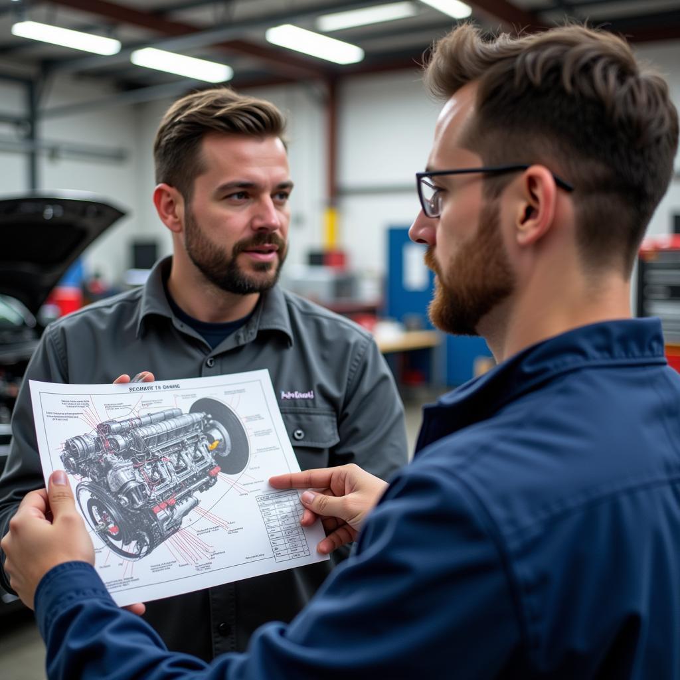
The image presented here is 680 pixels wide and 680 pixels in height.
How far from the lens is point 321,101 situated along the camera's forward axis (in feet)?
34.8

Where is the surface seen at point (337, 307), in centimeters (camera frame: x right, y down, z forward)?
(-3, -39, 859)

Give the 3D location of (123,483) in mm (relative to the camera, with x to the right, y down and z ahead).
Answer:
(-353, 233, 1159)

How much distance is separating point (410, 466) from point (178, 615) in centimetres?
90

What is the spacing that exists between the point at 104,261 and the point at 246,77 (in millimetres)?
3884

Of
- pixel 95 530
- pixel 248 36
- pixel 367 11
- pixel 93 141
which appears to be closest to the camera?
pixel 95 530

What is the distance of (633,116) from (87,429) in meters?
0.95

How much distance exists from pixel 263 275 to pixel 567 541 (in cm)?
117

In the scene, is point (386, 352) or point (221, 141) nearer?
point (221, 141)

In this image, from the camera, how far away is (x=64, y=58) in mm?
10656

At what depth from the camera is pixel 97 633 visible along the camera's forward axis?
84 cm

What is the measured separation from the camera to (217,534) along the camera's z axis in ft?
3.89

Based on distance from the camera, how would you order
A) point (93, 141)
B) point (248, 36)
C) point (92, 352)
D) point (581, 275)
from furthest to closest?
point (93, 141), point (248, 36), point (92, 352), point (581, 275)

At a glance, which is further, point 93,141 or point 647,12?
point 93,141

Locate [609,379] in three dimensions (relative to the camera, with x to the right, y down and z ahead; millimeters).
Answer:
(302, 44, 799)

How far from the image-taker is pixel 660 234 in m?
8.27

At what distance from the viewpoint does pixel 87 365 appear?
1573 mm

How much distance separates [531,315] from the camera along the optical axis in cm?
88

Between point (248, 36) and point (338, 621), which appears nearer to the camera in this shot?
point (338, 621)

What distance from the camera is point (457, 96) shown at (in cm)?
98

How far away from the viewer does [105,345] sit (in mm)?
1603

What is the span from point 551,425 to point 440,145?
1.43 ft

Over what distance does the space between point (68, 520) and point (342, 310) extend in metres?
7.69
